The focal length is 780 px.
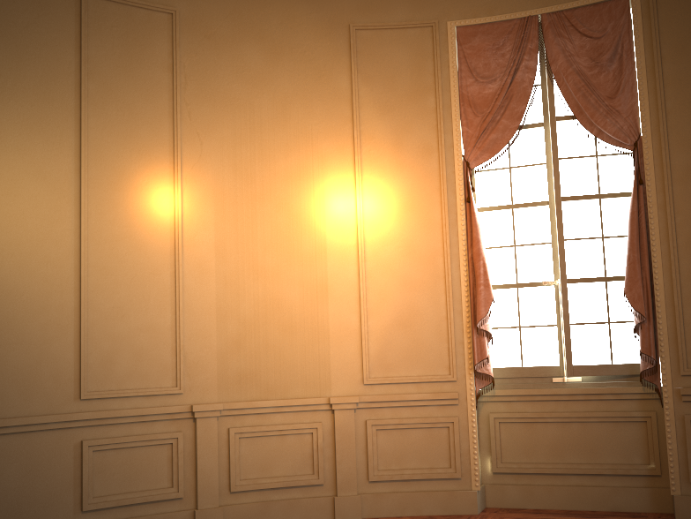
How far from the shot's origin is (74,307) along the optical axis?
5.15 m

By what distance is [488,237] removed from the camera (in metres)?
6.16

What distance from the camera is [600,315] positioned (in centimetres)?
573

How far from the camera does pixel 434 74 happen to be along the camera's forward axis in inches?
242

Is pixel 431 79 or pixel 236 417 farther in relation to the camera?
pixel 431 79

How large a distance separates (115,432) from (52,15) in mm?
2822

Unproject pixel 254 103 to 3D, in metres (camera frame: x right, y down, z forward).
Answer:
(-0.69, -1.18, 5.97)

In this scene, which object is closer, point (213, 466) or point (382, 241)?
point (213, 466)

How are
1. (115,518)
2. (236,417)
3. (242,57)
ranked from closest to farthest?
(115,518)
(236,417)
(242,57)

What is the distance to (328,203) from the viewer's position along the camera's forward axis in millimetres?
5995

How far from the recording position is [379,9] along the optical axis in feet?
20.4

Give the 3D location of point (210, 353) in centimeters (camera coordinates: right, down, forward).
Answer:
(-97, 67, 561)

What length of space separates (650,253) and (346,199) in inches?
88.5

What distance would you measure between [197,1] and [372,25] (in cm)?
135

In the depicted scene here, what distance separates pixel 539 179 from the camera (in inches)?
239

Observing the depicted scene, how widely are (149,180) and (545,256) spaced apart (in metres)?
3.00

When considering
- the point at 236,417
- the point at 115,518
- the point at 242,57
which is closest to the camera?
the point at 115,518

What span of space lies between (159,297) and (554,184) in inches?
119

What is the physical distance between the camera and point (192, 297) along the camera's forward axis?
561 centimetres

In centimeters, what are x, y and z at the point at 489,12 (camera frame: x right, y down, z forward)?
(113, -192, 611)

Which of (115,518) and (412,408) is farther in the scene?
(412,408)

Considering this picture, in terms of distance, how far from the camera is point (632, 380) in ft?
18.6

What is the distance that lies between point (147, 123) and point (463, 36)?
8.26ft
